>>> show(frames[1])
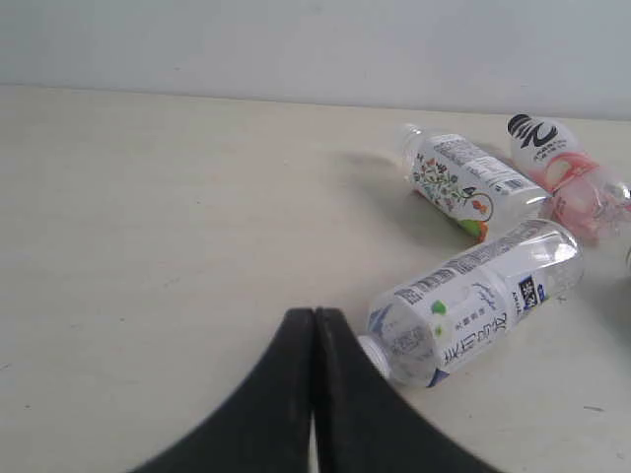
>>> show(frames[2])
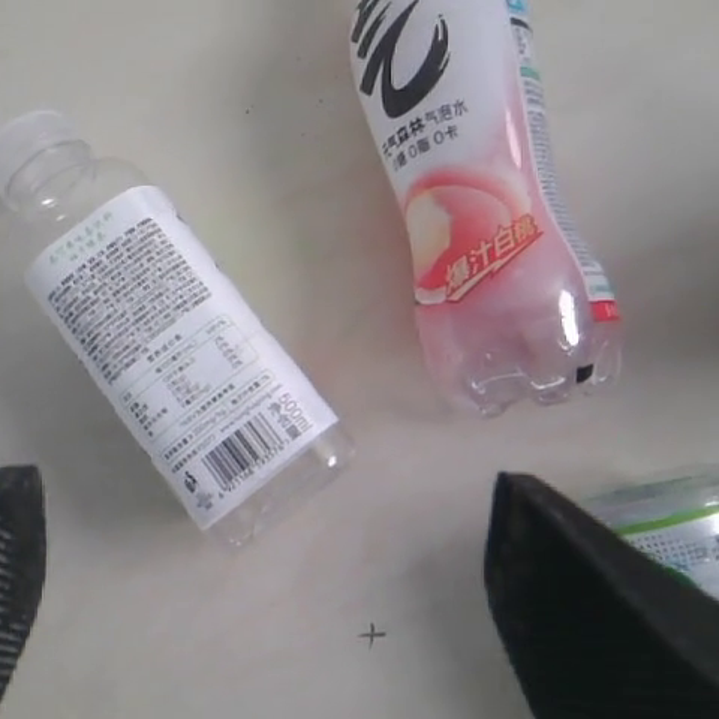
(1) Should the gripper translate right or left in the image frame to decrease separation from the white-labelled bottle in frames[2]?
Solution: left
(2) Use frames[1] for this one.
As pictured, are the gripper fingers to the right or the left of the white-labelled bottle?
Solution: left
